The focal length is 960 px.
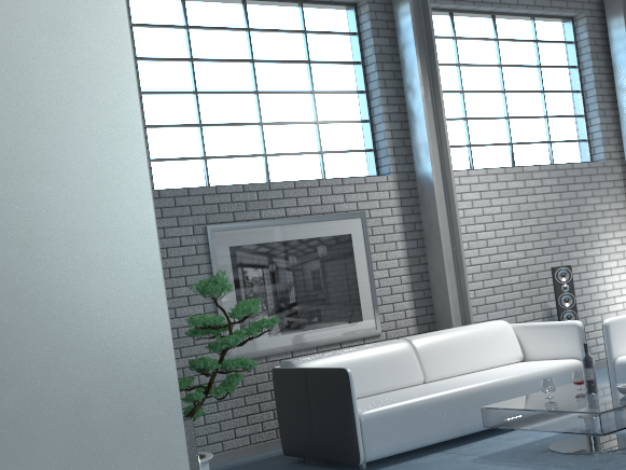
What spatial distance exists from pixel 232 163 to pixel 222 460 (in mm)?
2261

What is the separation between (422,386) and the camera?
6.75 m

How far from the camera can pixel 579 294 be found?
925 centimetres

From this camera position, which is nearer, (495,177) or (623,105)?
(495,177)

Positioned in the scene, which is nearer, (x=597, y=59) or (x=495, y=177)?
(x=495, y=177)

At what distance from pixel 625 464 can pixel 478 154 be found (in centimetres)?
423

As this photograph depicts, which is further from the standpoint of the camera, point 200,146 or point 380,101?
point 380,101

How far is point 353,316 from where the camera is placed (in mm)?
7641

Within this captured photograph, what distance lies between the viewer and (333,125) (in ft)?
26.3

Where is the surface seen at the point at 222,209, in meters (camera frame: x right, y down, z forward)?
(-0.67, -0.19, 7.07)

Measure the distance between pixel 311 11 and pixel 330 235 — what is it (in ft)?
6.25

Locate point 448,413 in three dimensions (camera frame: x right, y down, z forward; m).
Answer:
(0.89, 1.17, 6.27)

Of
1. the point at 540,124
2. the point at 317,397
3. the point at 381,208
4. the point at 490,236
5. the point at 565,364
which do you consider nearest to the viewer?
the point at 317,397

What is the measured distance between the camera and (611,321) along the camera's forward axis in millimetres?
6957

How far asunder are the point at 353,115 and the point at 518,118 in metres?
1.99

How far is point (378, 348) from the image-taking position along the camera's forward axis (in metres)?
6.85

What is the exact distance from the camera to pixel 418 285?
8.10m

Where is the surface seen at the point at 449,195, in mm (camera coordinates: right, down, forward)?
(1143, -325, 8077)

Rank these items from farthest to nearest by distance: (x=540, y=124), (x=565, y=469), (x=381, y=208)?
(x=540, y=124) > (x=381, y=208) > (x=565, y=469)

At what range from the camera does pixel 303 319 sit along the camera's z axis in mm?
7358

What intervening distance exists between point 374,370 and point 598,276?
365 centimetres

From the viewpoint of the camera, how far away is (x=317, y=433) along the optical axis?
6.16 metres

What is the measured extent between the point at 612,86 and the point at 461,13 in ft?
6.46
